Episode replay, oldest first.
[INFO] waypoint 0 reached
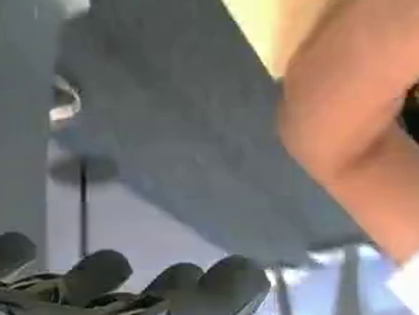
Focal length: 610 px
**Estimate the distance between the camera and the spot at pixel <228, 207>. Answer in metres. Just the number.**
2.94

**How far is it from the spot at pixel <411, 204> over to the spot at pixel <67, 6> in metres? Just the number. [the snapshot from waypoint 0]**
1.14

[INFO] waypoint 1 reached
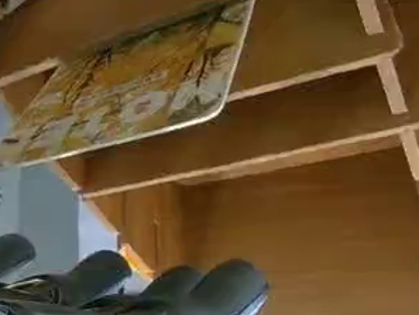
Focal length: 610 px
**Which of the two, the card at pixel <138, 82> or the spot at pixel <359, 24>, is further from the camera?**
spot at pixel <359, 24>

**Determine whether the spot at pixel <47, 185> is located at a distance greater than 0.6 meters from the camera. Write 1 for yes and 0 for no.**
1

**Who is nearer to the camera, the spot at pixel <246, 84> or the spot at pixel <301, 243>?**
spot at pixel <246, 84>

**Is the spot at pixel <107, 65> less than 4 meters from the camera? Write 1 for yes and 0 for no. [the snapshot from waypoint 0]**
1

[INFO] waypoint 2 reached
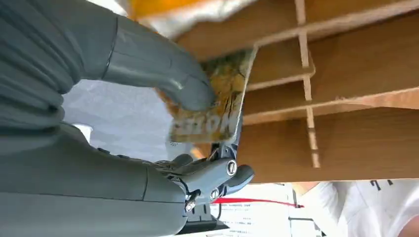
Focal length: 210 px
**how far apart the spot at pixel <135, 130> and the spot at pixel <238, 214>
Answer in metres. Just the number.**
3.85

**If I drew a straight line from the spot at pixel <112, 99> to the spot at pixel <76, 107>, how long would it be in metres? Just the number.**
0.50

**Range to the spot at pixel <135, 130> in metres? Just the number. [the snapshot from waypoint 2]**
2.80

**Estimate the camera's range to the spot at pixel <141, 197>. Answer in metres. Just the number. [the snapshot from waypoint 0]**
2.75

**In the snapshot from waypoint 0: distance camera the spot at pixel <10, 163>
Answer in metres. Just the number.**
1.18

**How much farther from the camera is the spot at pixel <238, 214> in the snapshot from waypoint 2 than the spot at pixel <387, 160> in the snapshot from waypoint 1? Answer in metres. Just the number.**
5.15

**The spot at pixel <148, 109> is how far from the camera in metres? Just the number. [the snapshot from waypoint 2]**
2.20

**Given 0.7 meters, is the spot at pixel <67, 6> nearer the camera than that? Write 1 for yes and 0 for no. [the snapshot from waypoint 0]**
0

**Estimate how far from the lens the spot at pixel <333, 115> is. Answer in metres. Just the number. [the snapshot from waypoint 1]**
0.17

